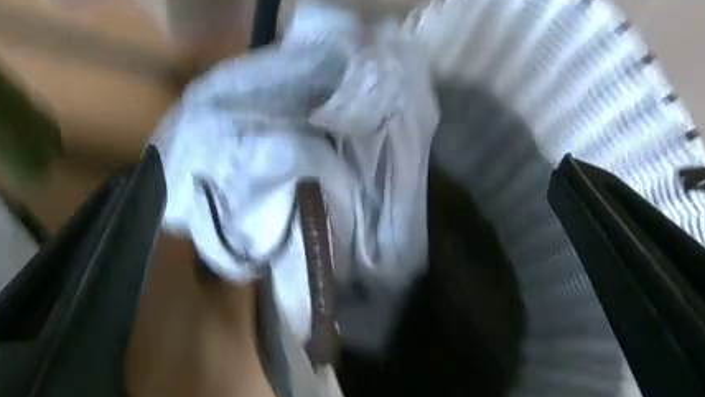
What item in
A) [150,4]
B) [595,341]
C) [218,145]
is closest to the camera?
[218,145]

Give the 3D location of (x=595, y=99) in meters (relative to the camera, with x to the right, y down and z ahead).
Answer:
(0.217, -0.088, 0.487)

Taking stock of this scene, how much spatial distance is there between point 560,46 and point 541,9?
0.127 ft

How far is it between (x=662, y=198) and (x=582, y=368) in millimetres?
200

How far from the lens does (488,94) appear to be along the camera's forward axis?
588 mm

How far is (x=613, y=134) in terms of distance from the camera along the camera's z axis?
1.589 ft

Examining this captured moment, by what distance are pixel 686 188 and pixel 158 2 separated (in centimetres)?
66.2

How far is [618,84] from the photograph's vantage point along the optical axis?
1.514ft

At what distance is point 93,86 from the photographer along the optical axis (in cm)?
71.7

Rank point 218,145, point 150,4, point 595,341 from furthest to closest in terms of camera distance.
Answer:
point 150,4, point 595,341, point 218,145

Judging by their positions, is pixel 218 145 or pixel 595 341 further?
pixel 595 341

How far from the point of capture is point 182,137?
0.326 meters

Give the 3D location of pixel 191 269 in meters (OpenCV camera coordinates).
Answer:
(-0.211, 0.093, 0.683)

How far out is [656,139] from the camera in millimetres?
447

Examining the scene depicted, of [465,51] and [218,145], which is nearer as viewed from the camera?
[218,145]

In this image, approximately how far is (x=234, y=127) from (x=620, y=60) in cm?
33.1

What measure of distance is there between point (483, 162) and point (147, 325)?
0.464 meters

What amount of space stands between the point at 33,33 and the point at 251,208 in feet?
1.957

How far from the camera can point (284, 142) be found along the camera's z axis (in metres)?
0.297

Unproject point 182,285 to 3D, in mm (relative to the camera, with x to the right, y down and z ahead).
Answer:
(-222, 114, 676)

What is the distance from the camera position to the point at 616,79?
1.512 feet

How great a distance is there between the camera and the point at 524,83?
548mm

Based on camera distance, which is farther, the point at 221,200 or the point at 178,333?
the point at 178,333
